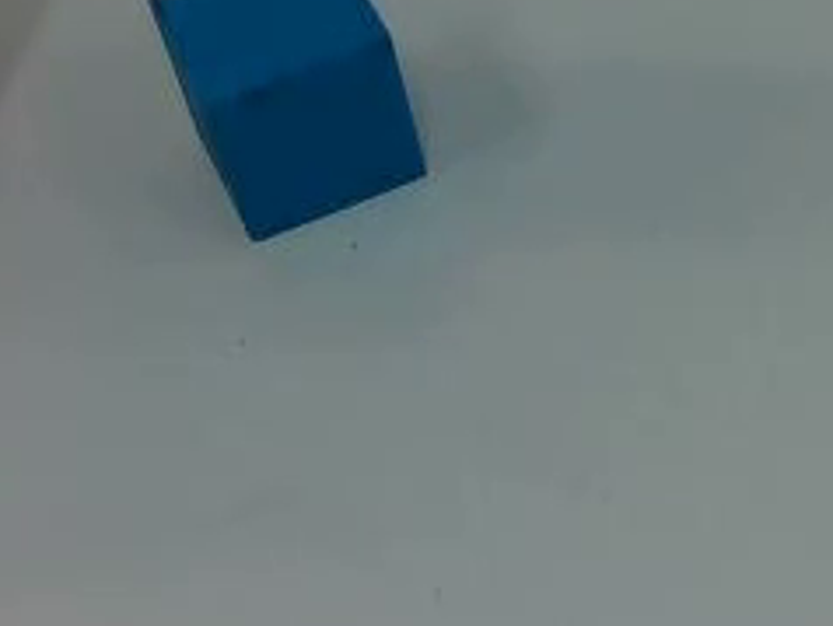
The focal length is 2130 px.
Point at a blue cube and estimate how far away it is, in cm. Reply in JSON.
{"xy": [278, 40], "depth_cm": 52.8}
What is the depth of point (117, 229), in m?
0.562
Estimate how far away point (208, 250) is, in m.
0.554
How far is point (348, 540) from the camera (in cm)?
49.0
